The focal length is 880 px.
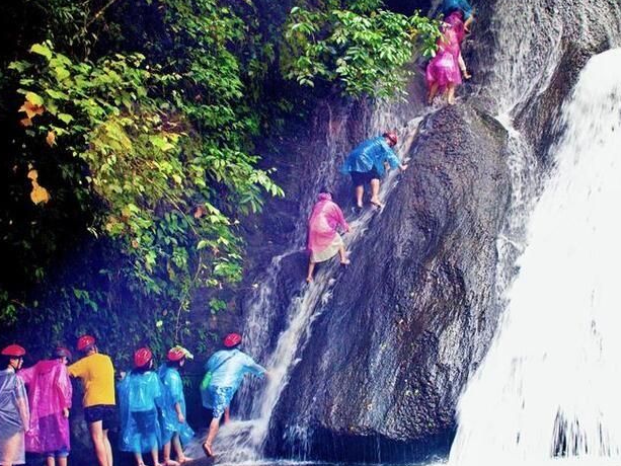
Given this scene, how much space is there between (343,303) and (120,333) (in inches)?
121

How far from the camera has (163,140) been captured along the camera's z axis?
32.1 ft

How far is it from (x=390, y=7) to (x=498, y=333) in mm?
9971

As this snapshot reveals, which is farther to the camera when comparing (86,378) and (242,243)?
(242,243)

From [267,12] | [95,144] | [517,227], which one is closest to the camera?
[95,144]

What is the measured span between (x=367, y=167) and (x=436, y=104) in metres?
2.58

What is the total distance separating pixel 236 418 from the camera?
483 inches

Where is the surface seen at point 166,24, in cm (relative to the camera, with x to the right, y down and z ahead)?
(-194, -283, 1202)

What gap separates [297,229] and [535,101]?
14.5ft

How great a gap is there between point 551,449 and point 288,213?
6.69 m

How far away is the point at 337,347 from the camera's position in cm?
1103

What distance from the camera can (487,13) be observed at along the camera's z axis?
52.6ft

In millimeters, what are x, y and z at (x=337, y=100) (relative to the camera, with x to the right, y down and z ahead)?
(480, -2304, 15198)

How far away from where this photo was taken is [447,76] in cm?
1492

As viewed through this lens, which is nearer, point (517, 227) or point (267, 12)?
point (517, 227)

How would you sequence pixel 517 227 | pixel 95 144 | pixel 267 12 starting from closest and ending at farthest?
1. pixel 95 144
2. pixel 517 227
3. pixel 267 12

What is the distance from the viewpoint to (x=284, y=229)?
14.4m

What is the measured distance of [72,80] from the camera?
31.1 feet

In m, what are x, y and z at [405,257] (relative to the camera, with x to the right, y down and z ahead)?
(1.25, 0.32, 11.41)

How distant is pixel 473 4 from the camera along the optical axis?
54.1 ft

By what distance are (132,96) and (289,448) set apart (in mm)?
4463

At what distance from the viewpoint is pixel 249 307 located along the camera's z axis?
44.0 feet

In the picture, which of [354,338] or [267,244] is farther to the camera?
[267,244]
